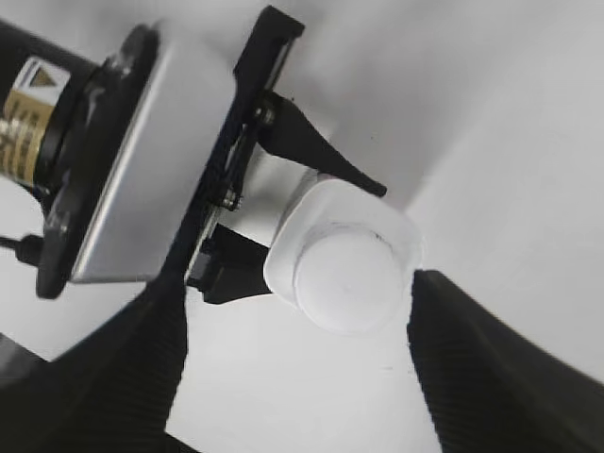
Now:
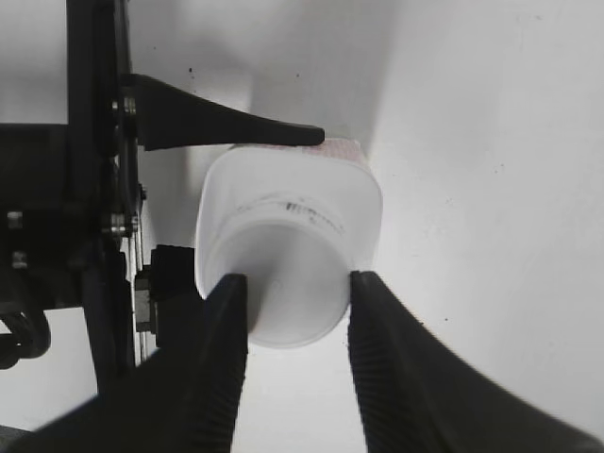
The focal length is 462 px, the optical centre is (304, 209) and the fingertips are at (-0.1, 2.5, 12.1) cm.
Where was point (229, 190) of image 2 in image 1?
[325, 207]
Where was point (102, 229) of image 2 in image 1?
[217, 197]
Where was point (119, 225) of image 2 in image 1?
[230, 199]
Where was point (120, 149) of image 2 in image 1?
[237, 142]
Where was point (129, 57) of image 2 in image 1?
[276, 79]
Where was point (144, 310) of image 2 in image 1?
[200, 270]
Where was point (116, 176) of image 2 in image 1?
[228, 161]
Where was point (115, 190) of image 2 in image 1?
[227, 172]
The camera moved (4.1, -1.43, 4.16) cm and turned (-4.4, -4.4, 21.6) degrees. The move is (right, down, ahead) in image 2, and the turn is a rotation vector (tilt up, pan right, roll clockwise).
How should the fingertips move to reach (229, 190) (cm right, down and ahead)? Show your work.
Match in image 1: (325, 207)
Lens distortion: small
Without the rotation = (325, 207) rotated by (4.4, 4.4, -21.6) degrees = (351, 158)
Parallax in x = 351 − 229 = 122 px
Pixels from centre = 351 − 304 = 47 px
Depth = (focal length × move right − pixels from centre × move ahead) / parallax = (462 × 4.1 − 47 × 4.16) / 122 = (1894.2 − 195.52) / 122 = 1698.68 / 122 = 13.9 cm
Right of the camera = (x − centre x) × depth / focal length = (229 − 304) × 13.9 / 462 = -2.3 cm
Down from the camera = (y − centre y) × depth / focal length = (190 − 209) × 13.9 / 462 = -0.6 cm
Offset = (right, down, depth) − fingertips = (-2.3, -0.6, 13.9) − (-0.1, 2.5, 12.1) = (-2.2, -3.1, 1.8) cm
If I closed now, would that point be between the fingertips? no
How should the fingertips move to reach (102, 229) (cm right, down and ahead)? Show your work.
Match in image 1: (217, 197)
Lens distortion: small
Without the rotation = (217, 197) rotated by (4.4, 4.4, -21.6) degrees = (247, 189)
Parallax in x = 247 − 102 = 145 px
Pixels from centre = 247 − 304 = -57 px
Depth = (focal length × move right − pixels from centre × move ahead) / parallax = (462 × 4.1 − (-57) × 4.16) / 145 = (1894.2 − (-237.12)) / 145 = 2131.32 / 145 = 14.7 cm
Right of the camera = (x − centre x) × depth / focal length = (102 − 304) × 14.7 / 462 = -6.4 cm
Down from the camera = (y − centre y) × depth / focal length = (229 − 209) × 14.7 / 462 = 0.6 cm
Offset = (right, down, depth) − fingertips = (-6.4, 0.6, 14.7) − (-0.1, 2.5, 12.1) = (-6.3, -1.9, 2.6) cm
If I closed now, would that point be between the fingertips? no
